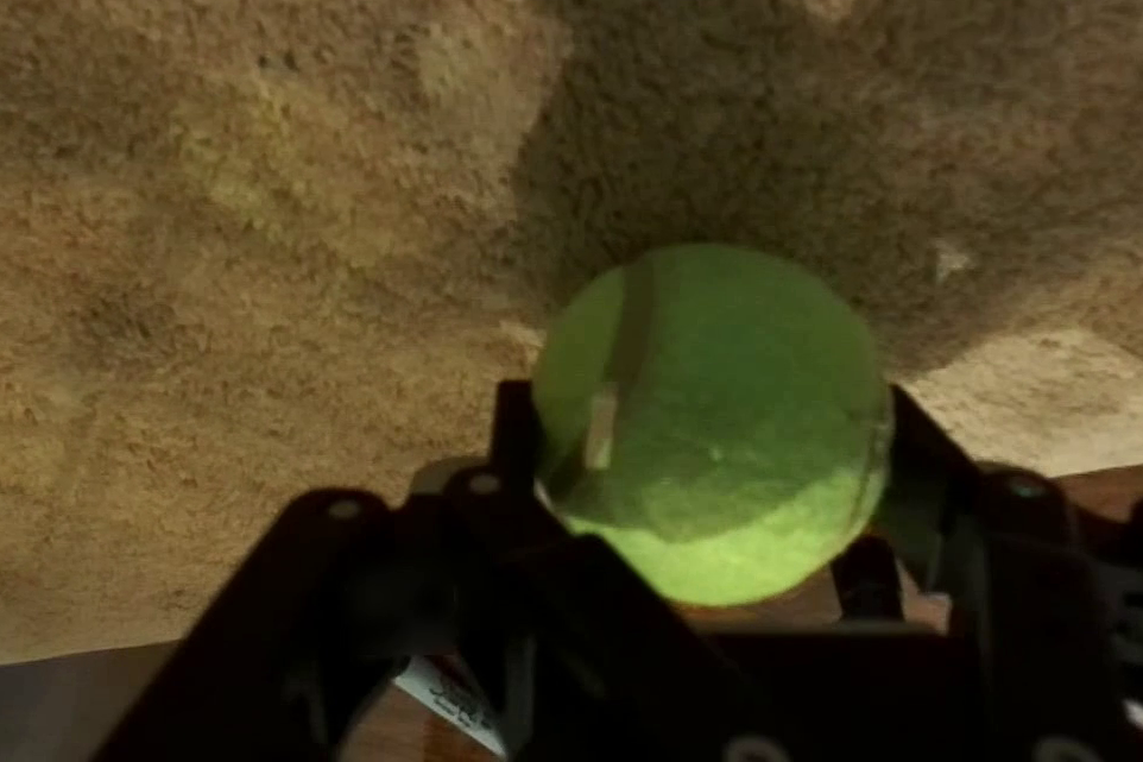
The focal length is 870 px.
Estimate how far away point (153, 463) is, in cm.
22.6
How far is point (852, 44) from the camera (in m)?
0.14
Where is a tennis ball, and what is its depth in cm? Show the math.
Position in the image: (709, 385)
Endpoints: (564, 310), (863, 525)
Span in the image = √((863 − 564)² + (525 − 310)²) = 368 px
Real span ≈ 5.9 cm
Depth = focal length × real span / span in the image = 870 × 5.9 / 368 = 13.9 cm
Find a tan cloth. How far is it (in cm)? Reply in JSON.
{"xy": [213, 159], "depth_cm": 16.1}
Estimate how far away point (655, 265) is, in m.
0.14
